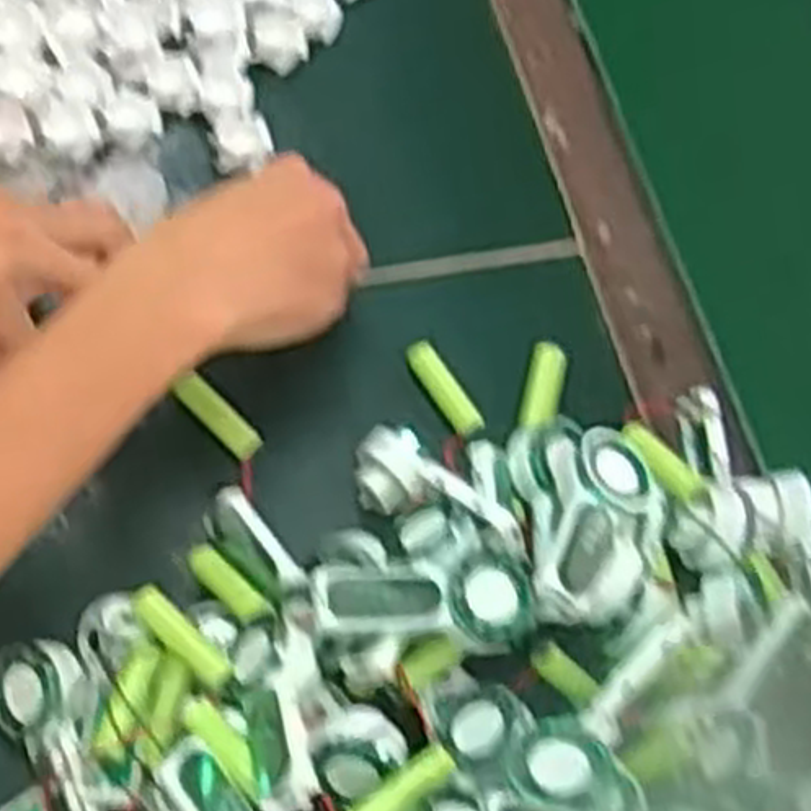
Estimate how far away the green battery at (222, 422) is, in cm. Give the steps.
Endpoints: (180, 378), (256, 455)
Real size ≈ 5.2 cm
Apparent size = √((256 - 180)² + (455 - 378)²) = 108 px
Focal length ≈ 1270 px
Distance from the camera = focal length × real size / apparent size = 1270 × 5.2 / 108 = 61.1 cm
